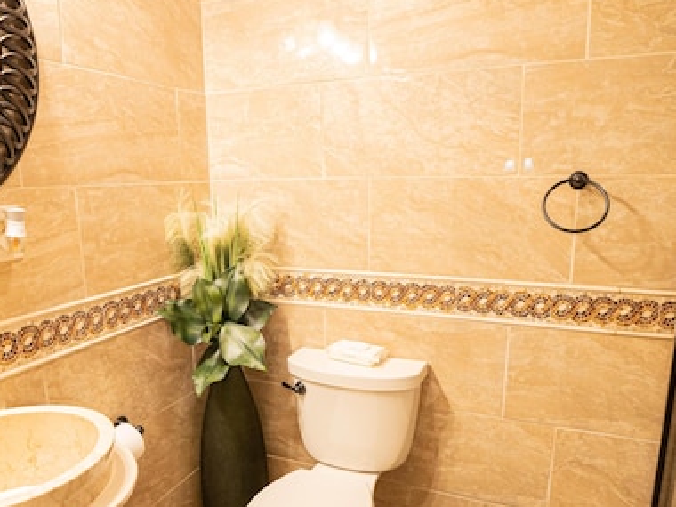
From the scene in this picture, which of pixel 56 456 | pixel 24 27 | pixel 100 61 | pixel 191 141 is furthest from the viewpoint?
pixel 191 141

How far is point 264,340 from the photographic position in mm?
1856

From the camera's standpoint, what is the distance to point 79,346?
4.87ft

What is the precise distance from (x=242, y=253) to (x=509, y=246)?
881 mm

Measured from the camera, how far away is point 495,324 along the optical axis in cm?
169

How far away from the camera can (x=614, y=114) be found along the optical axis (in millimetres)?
1513

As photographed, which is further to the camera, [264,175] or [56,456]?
[264,175]

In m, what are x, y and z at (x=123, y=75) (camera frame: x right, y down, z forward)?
(-0.65, -0.54, 1.62)

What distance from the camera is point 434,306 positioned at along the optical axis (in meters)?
1.75

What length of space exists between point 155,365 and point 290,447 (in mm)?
628

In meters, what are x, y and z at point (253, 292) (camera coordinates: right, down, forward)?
(-0.29, 0.14, 1.81)

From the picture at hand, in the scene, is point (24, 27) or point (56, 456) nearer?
point (56, 456)

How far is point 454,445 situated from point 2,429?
4.40 ft

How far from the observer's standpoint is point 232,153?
1.97 m

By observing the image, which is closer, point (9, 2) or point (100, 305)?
point (9, 2)

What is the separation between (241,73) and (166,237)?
64cm

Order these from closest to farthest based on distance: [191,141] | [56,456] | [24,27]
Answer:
[56,456]
[24,27]
[191,141]

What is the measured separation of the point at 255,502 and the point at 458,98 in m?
1.35

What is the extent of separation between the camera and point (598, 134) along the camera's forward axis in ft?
5.02

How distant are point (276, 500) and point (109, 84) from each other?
4.32 ft

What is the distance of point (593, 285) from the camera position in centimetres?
158

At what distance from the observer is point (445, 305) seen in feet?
5.71

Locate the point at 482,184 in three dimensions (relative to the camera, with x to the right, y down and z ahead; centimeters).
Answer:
(44, -21, 165)
